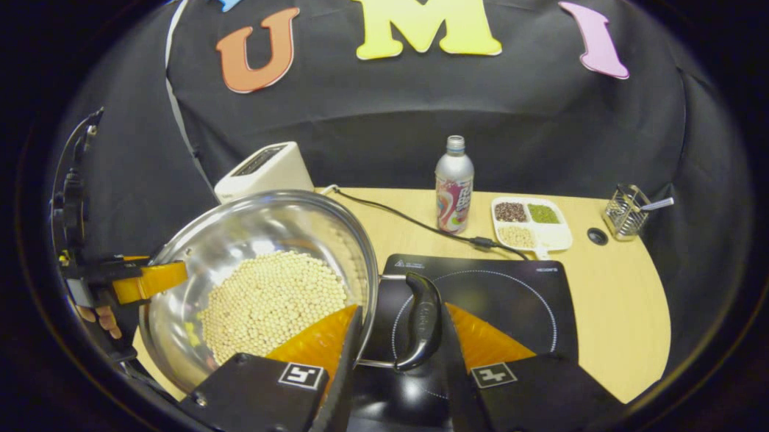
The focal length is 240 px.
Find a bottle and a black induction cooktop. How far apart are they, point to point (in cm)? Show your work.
Bottle: at (454, 165), depth ≈ 36.1 cm
Black induction cooktop: at (513, 292), depth ≈ 26.7 cm
Offset in the image plane ≈ 21.4 cm
Depth offset = 36.1 − 26.7 = 9.4 cm
Straight-line distance = √(offset in the image plane² + depth offset²) = √(21.4² + 9.4²) = 23.4 cm
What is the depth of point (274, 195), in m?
0.229
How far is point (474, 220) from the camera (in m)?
0.472
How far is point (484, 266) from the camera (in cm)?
31.2
